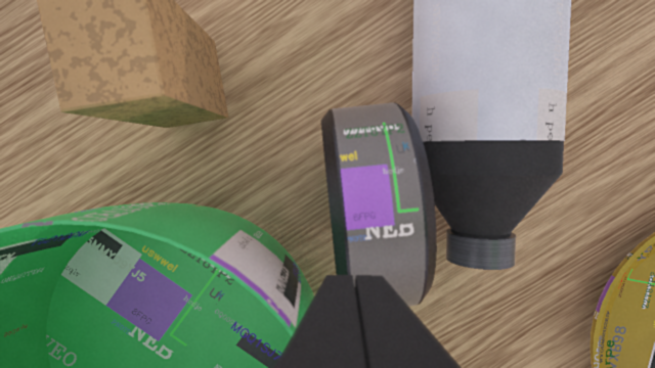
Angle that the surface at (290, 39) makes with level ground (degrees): 0°
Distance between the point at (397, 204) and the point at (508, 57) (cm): 7.1 centimeters
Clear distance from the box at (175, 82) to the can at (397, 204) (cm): 4.9 centimeters
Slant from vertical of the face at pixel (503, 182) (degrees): 54°
